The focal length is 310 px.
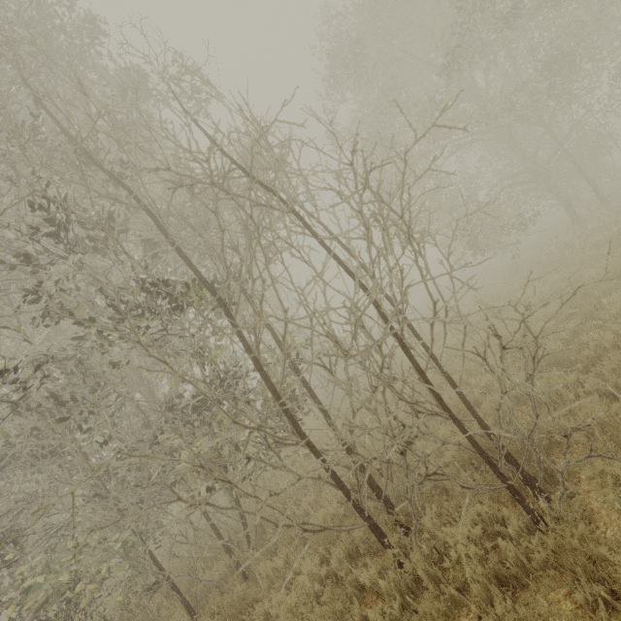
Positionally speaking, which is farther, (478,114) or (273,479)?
(478,114)

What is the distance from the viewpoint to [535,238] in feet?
59.8

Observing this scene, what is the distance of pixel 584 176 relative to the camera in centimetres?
1364

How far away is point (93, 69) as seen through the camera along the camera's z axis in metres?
8.13

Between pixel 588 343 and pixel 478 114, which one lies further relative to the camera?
pixel 478 114

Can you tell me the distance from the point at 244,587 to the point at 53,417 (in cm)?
528

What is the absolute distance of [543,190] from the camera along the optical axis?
1416cm

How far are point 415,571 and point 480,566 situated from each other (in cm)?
87

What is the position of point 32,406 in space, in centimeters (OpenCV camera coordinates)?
(-554, 190, 619)

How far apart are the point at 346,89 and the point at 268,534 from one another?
16535 millimetres

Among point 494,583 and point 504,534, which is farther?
point 504,534

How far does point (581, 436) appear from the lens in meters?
4.06

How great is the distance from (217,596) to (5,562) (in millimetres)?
4054

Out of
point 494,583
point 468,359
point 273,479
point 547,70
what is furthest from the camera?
point 547,70

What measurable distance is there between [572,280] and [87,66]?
14.2 meters

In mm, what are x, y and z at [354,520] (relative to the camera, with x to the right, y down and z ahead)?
(850, 4044, 5977)

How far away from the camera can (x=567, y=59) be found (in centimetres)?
1060

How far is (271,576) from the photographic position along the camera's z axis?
566 centimetres

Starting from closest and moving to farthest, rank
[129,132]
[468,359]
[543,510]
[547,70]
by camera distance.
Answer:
[543,510] → [468,359] → [129,132] → [547,70]

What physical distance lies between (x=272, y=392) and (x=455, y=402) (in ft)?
13.3

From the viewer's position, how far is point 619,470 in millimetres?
3254

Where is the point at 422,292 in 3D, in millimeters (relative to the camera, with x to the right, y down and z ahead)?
(11324, -1814, 31375)

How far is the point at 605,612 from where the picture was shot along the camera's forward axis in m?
2.57
